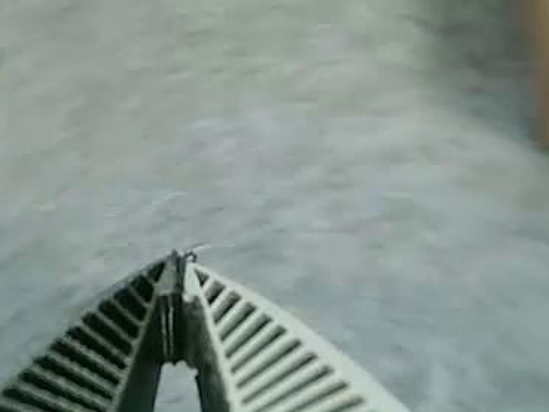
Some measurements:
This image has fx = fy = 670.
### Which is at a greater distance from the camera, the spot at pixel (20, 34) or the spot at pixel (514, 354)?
the spot at pixel (20, 34)

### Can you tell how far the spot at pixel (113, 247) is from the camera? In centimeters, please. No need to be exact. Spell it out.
twenty-three centimetres

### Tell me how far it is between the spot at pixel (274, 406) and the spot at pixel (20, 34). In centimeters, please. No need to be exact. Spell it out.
twenty-seven centimetres

